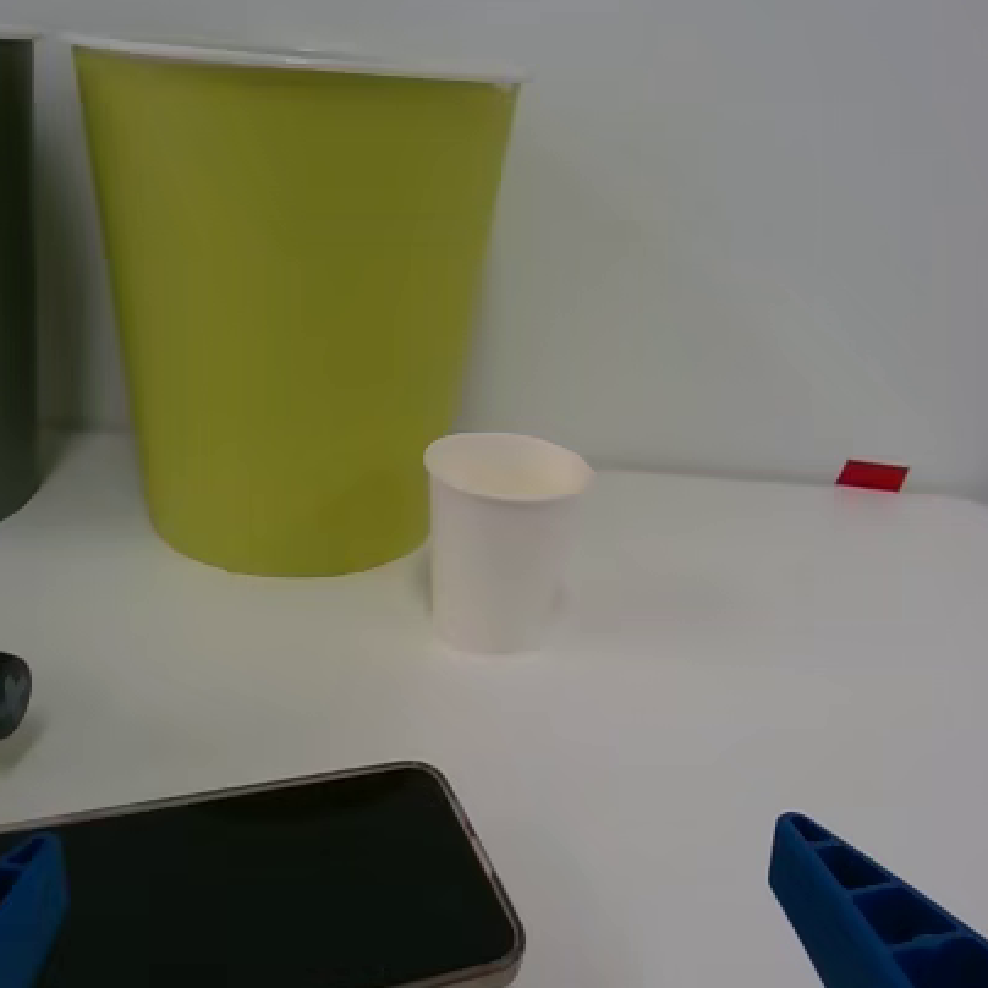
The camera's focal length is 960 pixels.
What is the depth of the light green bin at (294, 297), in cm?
42.4
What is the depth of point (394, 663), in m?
0.419
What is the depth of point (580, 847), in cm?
33.3
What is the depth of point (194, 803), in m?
0.280
